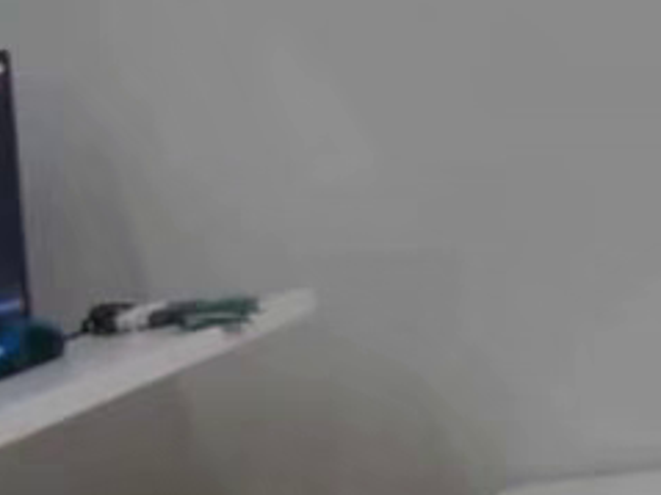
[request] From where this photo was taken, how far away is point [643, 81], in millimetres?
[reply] 668 millimetres
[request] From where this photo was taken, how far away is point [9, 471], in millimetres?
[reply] 998 millimetres
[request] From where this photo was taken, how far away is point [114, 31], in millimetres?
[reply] 868 millimetres
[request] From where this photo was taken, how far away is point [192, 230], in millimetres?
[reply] 863 millimetres
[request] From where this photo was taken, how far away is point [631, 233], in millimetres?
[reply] 687 millimetres
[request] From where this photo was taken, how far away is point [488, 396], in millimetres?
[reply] 761 millimetres
